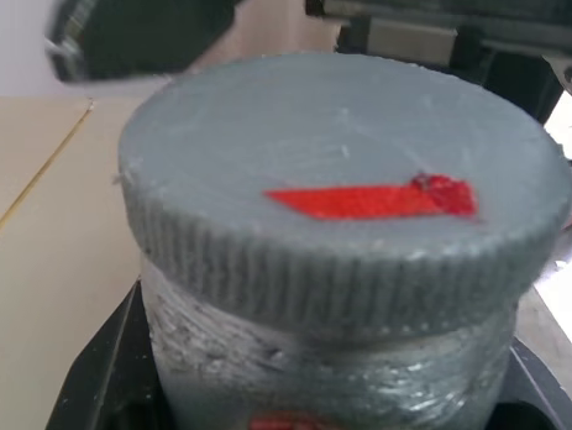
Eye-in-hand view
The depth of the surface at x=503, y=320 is 5.7cm.
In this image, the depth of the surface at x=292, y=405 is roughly 5.4cm.
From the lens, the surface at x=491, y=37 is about 8.9cm away.
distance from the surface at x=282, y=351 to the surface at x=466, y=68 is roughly 6.8cm
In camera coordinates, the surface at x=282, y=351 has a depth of 5.2cm.
